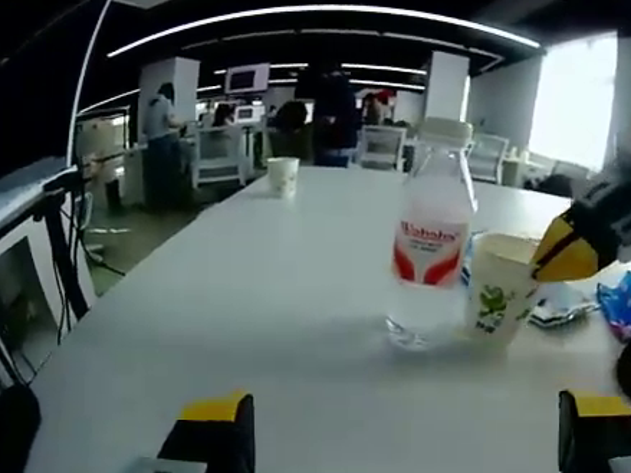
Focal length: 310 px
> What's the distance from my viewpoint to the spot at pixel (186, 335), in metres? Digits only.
0.25
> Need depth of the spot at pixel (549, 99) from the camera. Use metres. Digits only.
3.00
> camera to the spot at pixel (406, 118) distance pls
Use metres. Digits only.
5.12
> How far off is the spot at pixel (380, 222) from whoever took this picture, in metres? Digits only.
0.52
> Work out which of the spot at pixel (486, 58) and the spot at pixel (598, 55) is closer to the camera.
spot at pixel (598, 55)
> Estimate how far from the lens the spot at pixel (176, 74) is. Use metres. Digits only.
4.54
